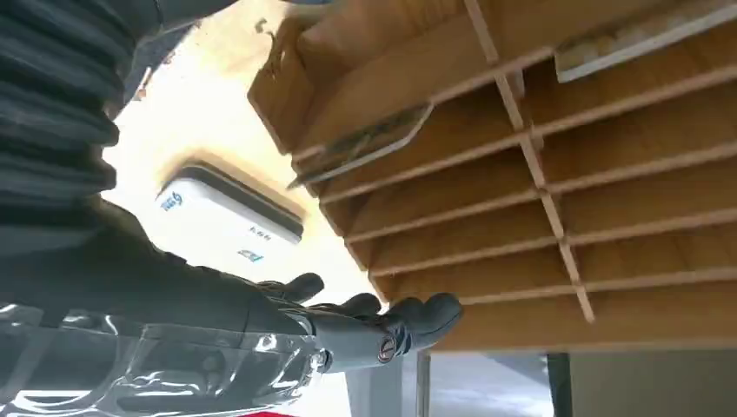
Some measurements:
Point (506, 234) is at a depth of 0.187 m.
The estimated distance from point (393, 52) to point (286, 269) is 0.361 m.
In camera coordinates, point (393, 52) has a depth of 0.198 m.
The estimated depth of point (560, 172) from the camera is 0.159 m.
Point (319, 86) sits 0.220 m from the camera.
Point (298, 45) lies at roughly 0.204 m from the camera.
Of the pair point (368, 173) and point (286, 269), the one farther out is point (286, 269).
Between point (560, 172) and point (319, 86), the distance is 0.138 m.
